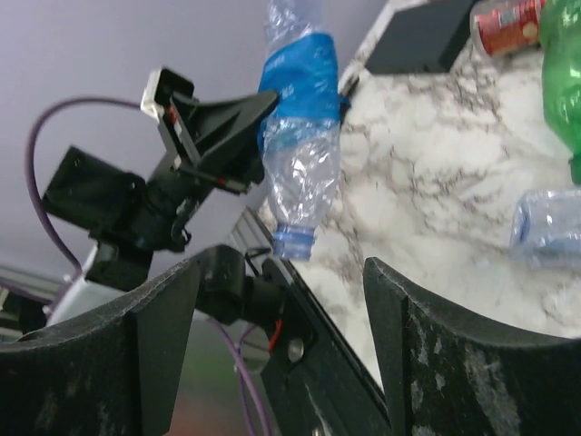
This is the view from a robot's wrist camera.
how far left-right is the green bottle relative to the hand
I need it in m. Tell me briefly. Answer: 0.216m to the right.
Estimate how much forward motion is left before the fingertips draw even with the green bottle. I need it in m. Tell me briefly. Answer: The green bottle is 0.218m ahead.
